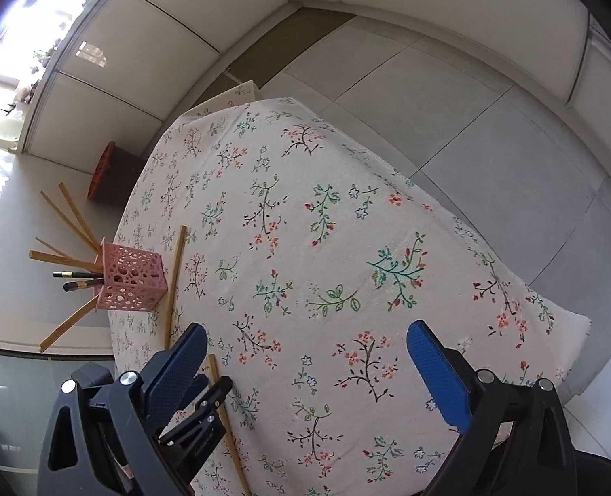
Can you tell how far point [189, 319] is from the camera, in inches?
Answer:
10.9
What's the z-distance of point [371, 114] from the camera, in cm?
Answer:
50.0
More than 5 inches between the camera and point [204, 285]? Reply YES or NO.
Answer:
YES.
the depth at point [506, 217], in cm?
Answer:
33.2
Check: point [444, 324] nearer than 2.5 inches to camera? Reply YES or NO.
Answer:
NO.
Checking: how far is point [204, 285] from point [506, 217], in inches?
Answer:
19.1
